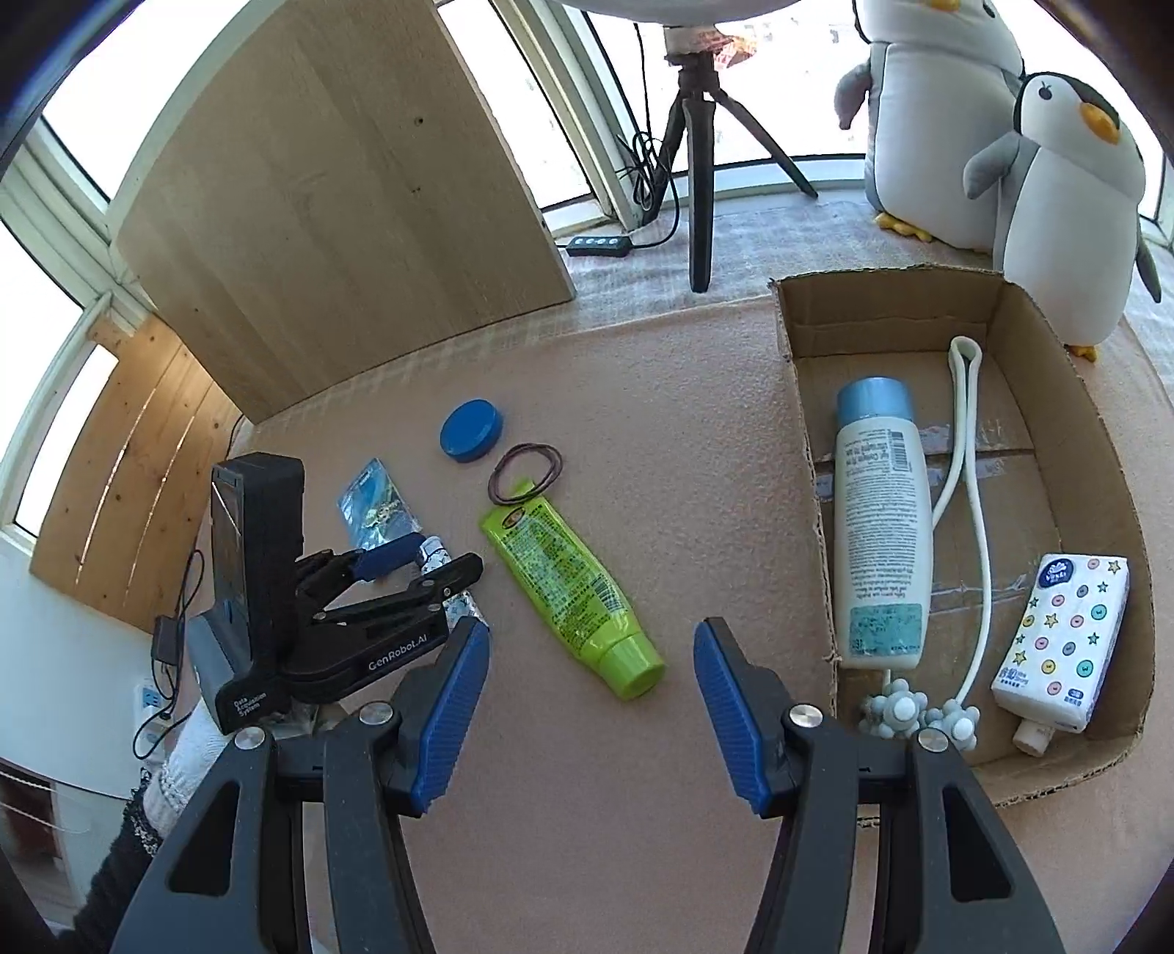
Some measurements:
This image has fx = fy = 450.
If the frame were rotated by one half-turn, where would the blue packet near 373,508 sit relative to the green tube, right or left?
right
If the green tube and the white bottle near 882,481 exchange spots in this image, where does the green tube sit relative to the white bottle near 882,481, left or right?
right
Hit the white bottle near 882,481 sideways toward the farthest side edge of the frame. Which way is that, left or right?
left
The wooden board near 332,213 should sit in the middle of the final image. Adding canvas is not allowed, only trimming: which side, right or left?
right
